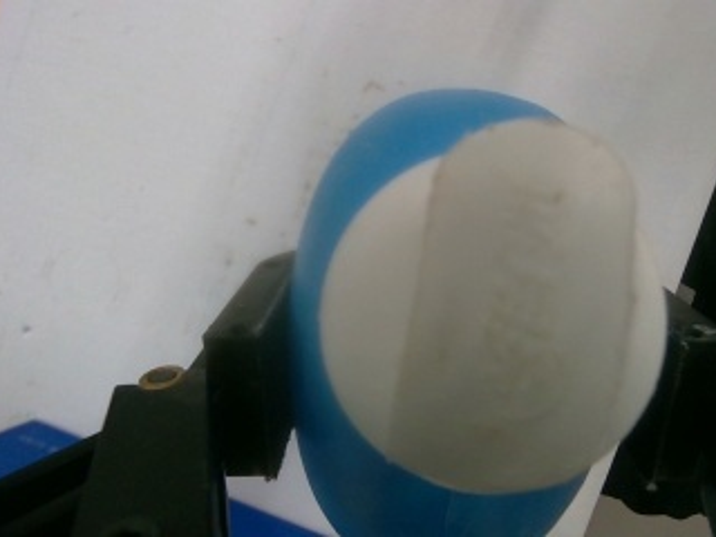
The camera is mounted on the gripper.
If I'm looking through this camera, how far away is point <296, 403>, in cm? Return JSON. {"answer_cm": 8.5}
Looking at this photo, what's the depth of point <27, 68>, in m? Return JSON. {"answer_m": 0.348}
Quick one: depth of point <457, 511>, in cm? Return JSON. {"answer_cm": 7.3}
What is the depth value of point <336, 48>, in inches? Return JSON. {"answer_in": 13.0}
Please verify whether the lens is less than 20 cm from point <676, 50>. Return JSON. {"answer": false}
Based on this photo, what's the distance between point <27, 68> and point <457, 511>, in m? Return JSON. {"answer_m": 0.406}
